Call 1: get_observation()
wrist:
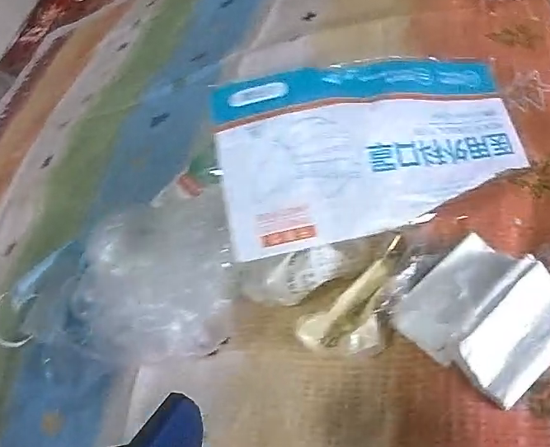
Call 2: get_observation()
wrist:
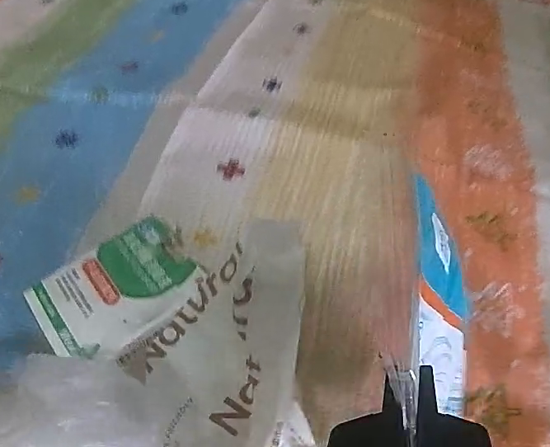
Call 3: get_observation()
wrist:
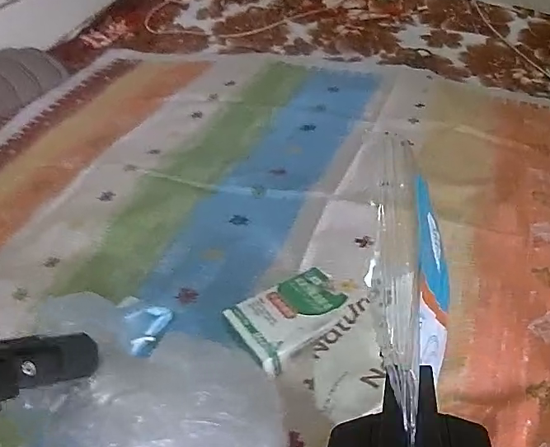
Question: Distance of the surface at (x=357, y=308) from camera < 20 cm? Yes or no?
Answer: no

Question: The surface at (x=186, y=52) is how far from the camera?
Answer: Depth: 106.0 cm.

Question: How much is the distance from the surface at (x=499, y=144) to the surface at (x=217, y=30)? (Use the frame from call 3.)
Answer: My estimate is 74.4 cm.

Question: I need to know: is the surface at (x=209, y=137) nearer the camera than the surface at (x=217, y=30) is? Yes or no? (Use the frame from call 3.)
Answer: yes

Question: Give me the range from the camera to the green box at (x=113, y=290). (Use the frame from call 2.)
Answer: It's roughly 27.9 cm from the lens.

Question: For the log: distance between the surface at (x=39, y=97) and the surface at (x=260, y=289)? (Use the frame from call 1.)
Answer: The distance is about 72.4 cm.

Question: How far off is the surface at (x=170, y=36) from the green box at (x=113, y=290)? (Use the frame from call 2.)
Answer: I get 30.7 cm.

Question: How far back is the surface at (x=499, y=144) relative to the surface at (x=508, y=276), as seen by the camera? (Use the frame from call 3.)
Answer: Roughly 20.8 cm farther from the camera.

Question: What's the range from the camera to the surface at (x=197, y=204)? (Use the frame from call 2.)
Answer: Somewhere near 34.6 cm.

